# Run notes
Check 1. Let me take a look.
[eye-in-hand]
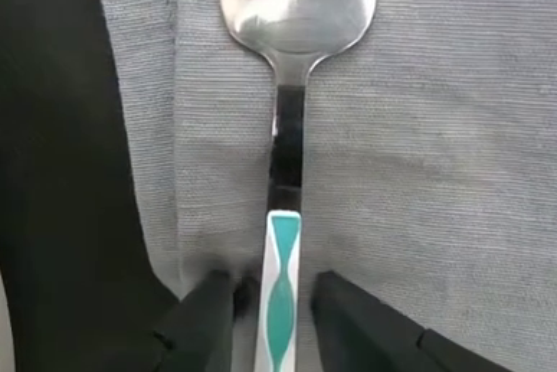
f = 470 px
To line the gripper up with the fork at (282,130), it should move 0.1 inches to the left and 1.5 inches up.
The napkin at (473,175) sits 1.9 inches from the gripper's fingertips.
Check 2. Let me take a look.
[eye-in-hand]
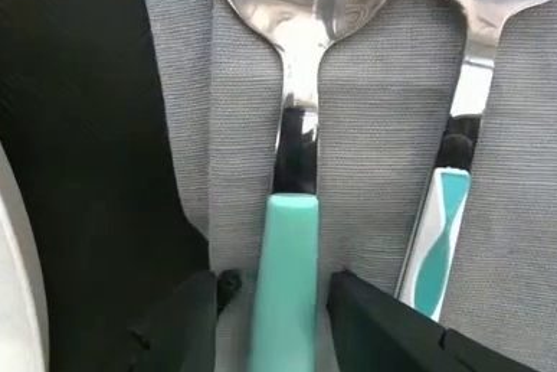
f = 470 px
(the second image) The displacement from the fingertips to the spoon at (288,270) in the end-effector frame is 0.0 inches to the right, 0.4 inches up and 0.2 inches back.
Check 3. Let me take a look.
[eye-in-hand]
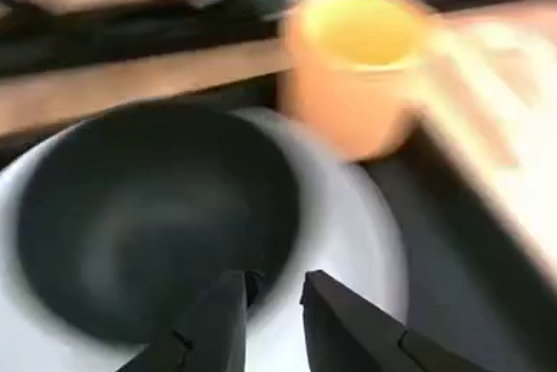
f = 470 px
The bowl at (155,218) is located 6.8 inches from the end effector's fingertips.
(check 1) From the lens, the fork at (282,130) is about 3.7 inches away.
